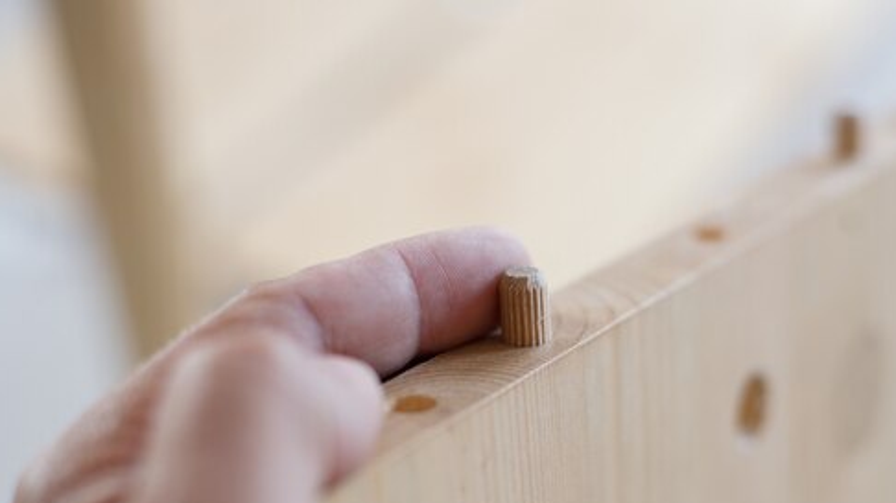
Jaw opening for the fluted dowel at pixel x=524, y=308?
about 0.008 m
